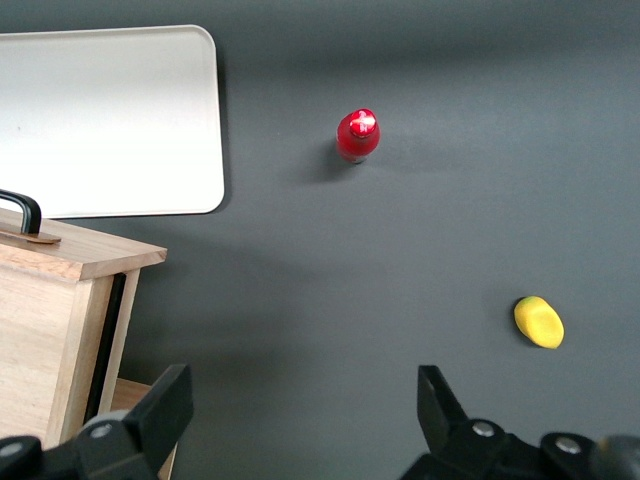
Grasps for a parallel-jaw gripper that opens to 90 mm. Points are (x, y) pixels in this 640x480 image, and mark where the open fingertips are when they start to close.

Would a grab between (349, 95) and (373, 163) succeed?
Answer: Yes

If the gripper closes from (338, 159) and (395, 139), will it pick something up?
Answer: No

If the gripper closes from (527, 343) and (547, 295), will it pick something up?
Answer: Yes

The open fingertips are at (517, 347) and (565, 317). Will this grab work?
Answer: Yes

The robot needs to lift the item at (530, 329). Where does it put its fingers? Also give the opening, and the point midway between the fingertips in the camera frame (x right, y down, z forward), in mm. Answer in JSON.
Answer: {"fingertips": [[511, 336], [554, 303]], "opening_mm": 81, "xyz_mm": [317, 121, 582]}

